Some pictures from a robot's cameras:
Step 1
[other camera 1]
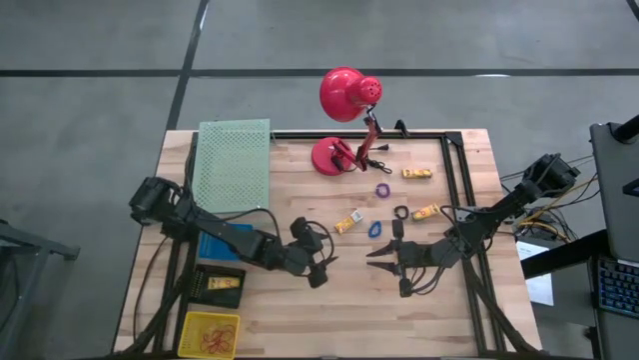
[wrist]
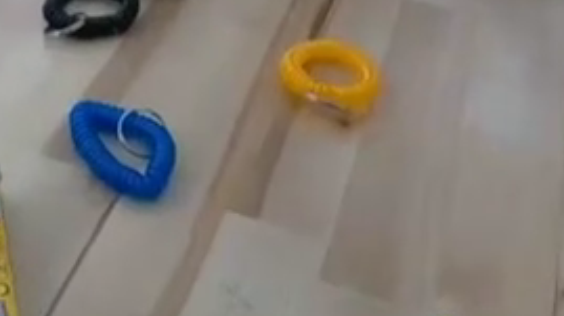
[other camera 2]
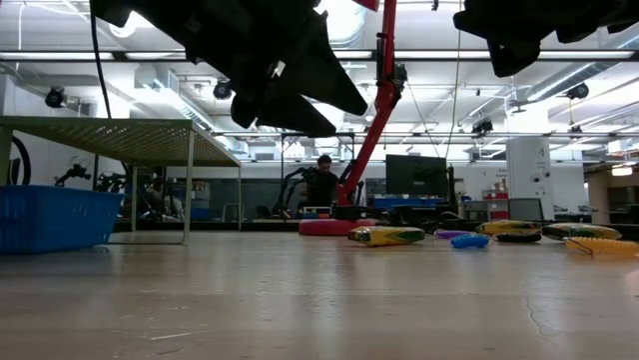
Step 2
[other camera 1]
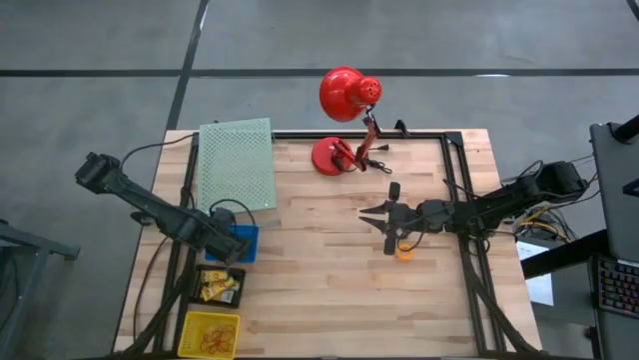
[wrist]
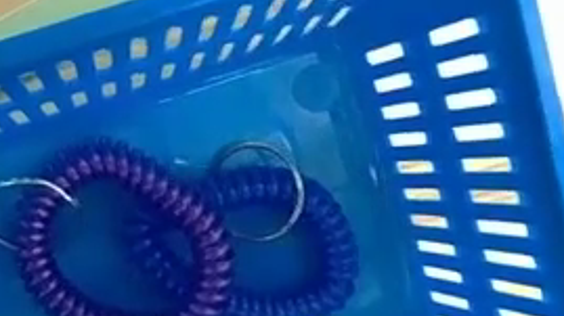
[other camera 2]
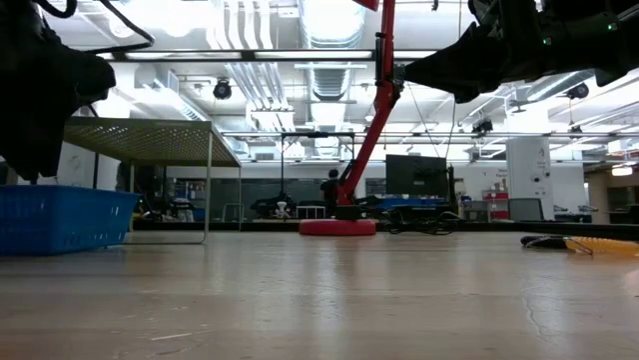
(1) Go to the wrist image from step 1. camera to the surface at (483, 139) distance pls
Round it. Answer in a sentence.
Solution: Seen from the camera, the surface at (483, 139) lies at a depth of 34 centimeters.
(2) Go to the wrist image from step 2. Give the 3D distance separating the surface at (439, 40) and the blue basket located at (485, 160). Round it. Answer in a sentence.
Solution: As the crow flies, the surface at (439, 40) to the blue basket located at (485, 160) is 3 centimeters.
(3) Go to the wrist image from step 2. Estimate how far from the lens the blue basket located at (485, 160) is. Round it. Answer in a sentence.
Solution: From the look of it, the blue basket located at (485, 160) is 15 centimeters from the camera.
